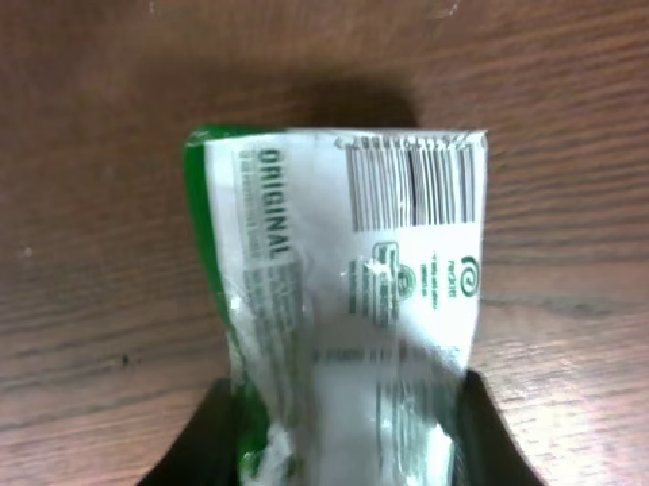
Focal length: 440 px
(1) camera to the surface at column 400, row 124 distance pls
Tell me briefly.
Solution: Roughly 10.8 cm.
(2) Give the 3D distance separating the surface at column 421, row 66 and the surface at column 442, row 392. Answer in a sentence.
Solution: My estimate is 7.6 cm.
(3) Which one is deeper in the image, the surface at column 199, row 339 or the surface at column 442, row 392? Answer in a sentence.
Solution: The surface at column 199, row 339 is more distant.
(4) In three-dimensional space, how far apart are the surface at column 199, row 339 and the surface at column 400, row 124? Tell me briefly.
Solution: Just about 7.5 cm.
